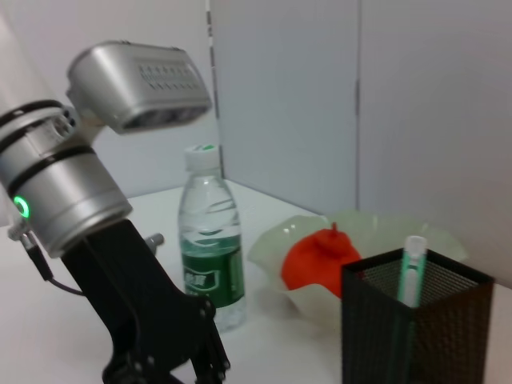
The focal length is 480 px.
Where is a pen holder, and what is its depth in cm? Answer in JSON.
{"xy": [416, 328], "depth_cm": 29.2}
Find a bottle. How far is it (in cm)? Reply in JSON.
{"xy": [210, 249], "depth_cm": 44.5}
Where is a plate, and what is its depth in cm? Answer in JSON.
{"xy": [436, 244], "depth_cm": 52.7}
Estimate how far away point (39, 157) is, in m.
0.280
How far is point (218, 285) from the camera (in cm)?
45.5
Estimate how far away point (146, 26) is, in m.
0.879
